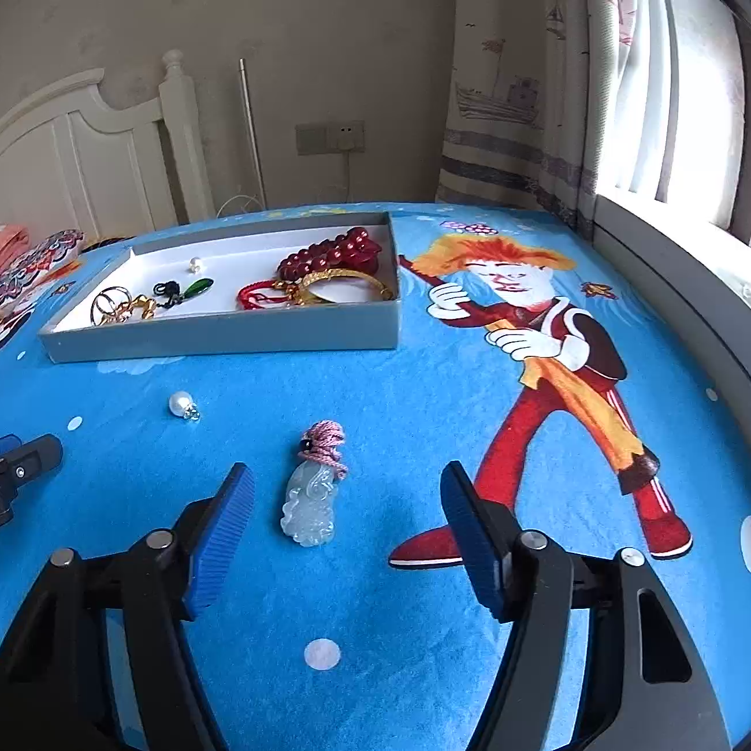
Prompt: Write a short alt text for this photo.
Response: A robot gripper reaches toward a pale carved pendant on a blue cartoon-print bedspread, with a tray of jewellery behind it.

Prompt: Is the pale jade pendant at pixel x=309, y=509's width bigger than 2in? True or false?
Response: False.

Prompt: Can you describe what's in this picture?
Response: Two dark gripper jaws with blue pads sit either side of a pale pendant with a pink cord on a blue printed cloth, with a shallow box of jewellery, a white headboard and a curtained window beyond.

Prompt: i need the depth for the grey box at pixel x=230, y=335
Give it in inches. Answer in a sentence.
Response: Seen from the camera, the grey box at pixel x=230, y=335 lies at a depth of 8.1in.

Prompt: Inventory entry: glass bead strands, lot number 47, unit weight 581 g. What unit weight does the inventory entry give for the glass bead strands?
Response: The entry gives a unit weight of 581 g.

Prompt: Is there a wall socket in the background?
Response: Yes, on the wall.

